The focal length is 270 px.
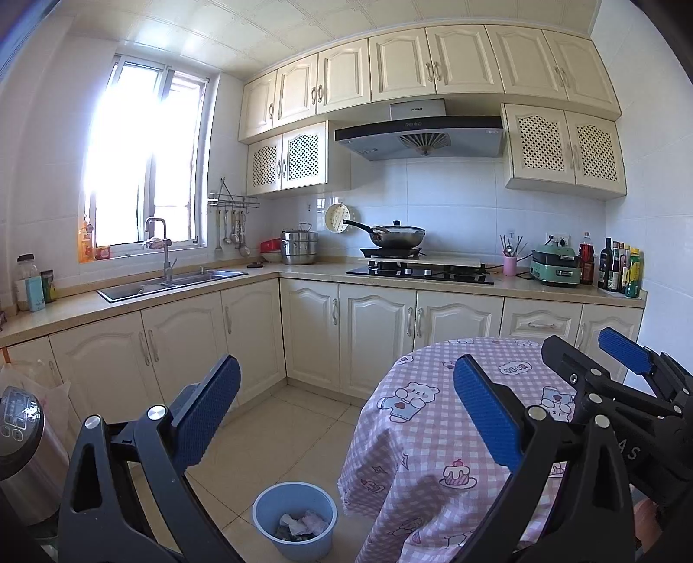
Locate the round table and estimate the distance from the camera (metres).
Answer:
[416, 438], 0.343 metres

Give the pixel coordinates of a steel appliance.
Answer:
[17, 438]

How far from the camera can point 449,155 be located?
1512 millimetres

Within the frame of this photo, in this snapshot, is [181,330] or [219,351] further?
[219,351]

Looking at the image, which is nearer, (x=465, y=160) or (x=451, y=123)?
(x=451, y=123)

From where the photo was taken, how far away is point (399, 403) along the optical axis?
0.436 m

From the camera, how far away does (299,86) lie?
1.459m

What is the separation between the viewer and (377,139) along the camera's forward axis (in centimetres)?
132.1

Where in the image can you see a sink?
[173, 281]

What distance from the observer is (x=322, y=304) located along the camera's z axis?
1.445 metres

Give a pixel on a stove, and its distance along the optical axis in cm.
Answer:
(419, 271), 132.9 cm

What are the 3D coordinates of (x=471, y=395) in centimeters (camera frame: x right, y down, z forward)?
(5.1, 4.6, 9.4)

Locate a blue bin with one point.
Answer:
(262, 518)

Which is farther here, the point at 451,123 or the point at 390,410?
the point at 451,123

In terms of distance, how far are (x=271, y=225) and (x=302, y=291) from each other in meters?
0.973

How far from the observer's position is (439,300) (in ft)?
3.776

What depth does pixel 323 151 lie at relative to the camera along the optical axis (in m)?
1.583

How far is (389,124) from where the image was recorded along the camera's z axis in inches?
46.71

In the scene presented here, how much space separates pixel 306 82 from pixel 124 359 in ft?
6.164

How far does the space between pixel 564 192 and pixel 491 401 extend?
68.56 inches

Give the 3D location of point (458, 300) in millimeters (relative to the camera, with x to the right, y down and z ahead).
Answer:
(496, 80, 1111)

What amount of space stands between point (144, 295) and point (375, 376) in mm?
1199
